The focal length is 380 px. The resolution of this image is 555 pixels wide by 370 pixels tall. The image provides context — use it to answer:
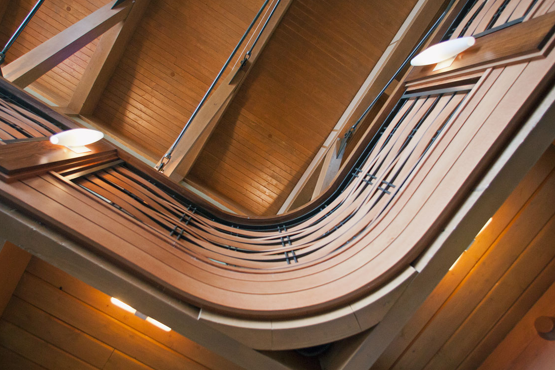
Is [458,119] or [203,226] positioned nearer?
[458,119]

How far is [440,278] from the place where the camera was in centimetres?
177

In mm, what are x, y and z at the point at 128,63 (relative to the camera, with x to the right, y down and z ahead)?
(-2066, -1678, 5191)

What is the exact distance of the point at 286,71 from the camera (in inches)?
209

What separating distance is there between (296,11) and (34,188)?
4352 mm

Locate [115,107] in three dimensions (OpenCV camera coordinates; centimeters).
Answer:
(-232, -110, 534)

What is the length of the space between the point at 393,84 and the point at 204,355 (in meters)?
4.30

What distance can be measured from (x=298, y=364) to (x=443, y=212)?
3.29 feet

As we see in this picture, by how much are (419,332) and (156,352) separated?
60.9 inches

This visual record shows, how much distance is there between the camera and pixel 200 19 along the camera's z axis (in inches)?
201

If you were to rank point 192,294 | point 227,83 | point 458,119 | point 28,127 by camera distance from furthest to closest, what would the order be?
point 227,83 > point 28,127 > point 458,119 > point 192,294

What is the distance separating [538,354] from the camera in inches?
84.4

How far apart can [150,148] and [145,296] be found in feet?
13.9

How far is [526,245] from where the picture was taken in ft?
7.38

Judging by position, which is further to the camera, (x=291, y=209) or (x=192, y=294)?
(x=291, y=209)

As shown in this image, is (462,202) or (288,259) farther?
(288,259)

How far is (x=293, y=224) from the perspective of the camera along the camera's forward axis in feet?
10.7

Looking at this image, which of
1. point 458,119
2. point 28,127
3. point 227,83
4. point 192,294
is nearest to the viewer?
point 192,294

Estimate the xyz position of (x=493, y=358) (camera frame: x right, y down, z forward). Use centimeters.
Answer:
(127, 102, 231)

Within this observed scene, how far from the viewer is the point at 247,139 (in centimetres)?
550

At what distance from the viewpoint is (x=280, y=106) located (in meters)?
5.40

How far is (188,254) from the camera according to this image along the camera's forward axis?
2.08 meters

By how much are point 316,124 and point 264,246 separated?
310 centimetres
